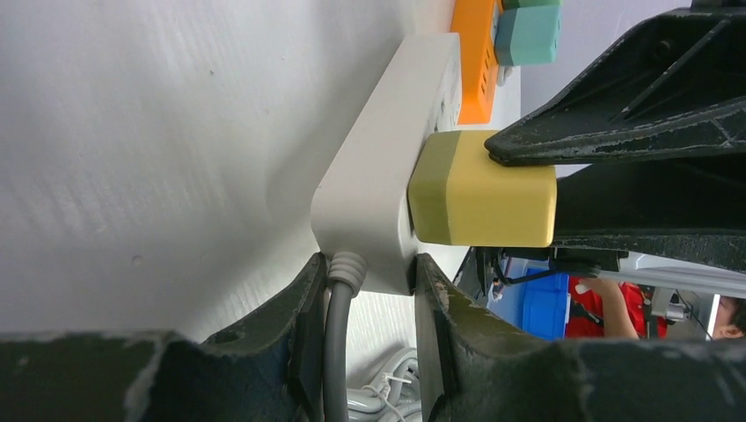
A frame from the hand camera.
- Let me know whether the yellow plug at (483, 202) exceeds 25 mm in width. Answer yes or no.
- yes
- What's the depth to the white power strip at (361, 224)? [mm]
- 121 mm
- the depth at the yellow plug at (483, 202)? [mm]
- 118 mm
